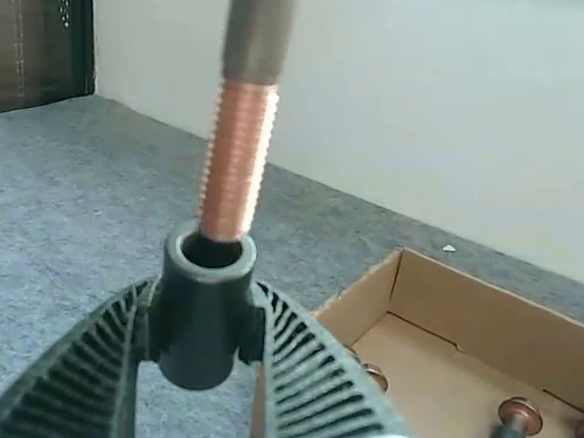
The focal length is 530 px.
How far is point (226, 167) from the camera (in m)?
0.099
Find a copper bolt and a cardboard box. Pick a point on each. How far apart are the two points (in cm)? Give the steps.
Copper bolt: pixel (516, 411), depth ≈ 27.9 cm
Cardboard box: pixel (459, 346), depth ≈ 34.0 cm
Offset across the image ≈ 1.7 cm
Depth offset = 34.0 - 27.9 = 6.1 cm
Straight-line distance = √(offset across the image² + depth offset²) = √(1.7² + 6.1²) = 6.3 cm
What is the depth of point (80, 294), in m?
0.365
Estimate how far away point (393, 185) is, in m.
0.511
